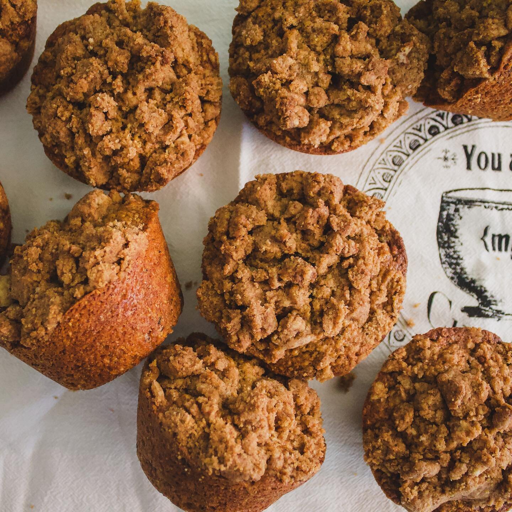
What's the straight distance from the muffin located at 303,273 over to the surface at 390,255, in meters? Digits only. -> 0.035
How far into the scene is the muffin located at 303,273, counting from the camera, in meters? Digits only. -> 0.258
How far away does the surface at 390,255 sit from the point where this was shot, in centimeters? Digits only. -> 27.0
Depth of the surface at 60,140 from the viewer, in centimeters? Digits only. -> 26.6
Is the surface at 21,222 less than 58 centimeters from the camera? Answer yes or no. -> Yes
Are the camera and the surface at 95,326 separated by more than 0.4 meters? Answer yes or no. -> No
